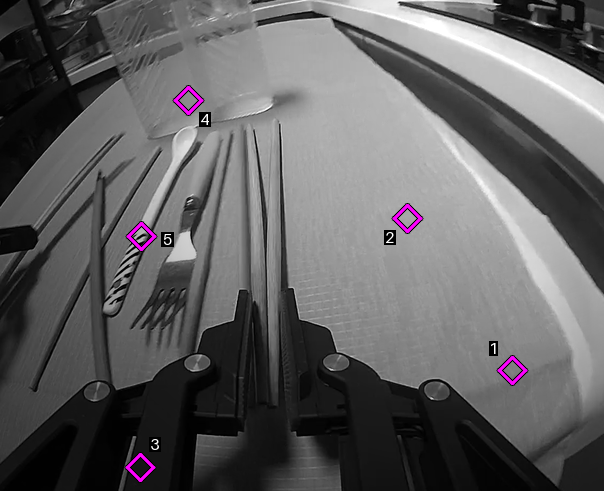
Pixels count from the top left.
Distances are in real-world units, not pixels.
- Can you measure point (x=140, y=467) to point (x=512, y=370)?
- ~12.8 cm
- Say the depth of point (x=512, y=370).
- Its depth is about 10.4 cm.
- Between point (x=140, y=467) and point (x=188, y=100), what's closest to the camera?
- Point (x=140, y=467), by the look of it.
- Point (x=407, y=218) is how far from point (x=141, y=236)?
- roughly 16.0 cm
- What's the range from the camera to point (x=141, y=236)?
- It's 19.0 cm away.
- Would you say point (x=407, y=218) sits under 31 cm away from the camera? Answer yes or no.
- yes
